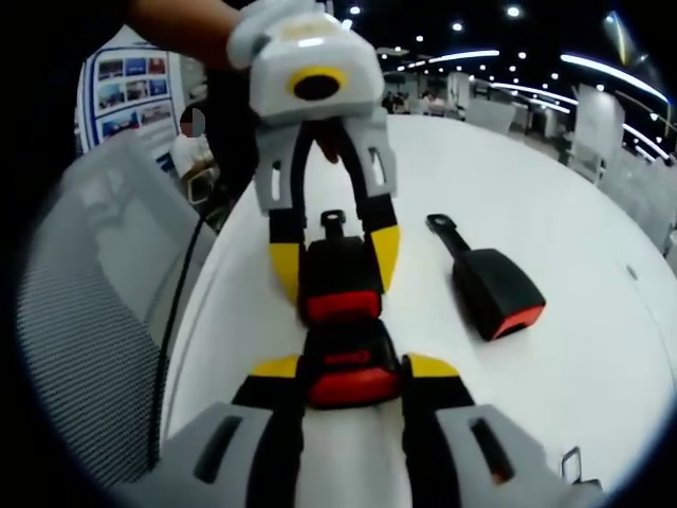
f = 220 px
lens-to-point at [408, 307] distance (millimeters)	154
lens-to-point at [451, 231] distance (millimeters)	209
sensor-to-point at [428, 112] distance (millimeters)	4457
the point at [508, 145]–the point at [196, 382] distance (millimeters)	1097
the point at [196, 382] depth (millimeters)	113
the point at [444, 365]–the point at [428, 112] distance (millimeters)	6087
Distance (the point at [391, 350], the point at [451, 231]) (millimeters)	151
